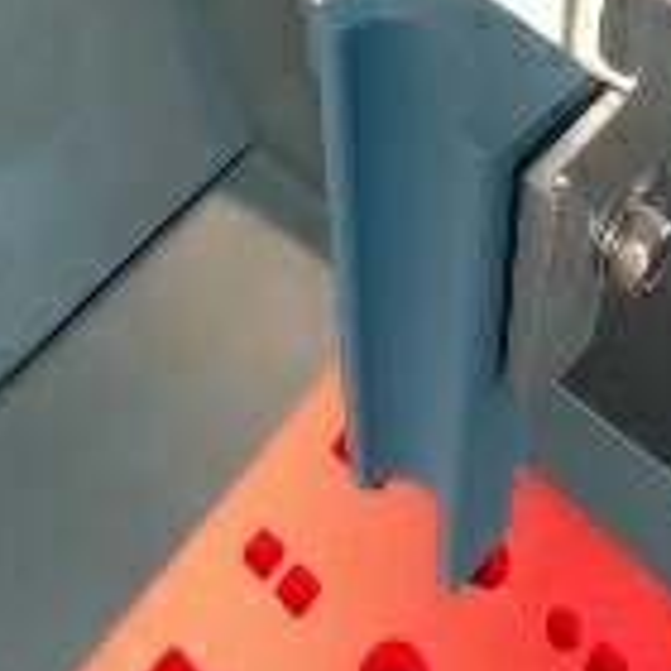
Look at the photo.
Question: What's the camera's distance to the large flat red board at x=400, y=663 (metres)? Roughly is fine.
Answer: 0.37 metres.

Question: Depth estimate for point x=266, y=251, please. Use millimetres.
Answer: 567 millimetres.

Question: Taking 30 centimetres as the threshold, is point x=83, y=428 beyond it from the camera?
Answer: Yes.

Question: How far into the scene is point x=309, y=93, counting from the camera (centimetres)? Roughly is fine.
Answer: 55 centimetres.

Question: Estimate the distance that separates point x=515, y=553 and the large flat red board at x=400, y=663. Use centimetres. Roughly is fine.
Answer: 7 centimetres.

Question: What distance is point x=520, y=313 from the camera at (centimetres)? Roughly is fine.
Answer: 12 centimetres.

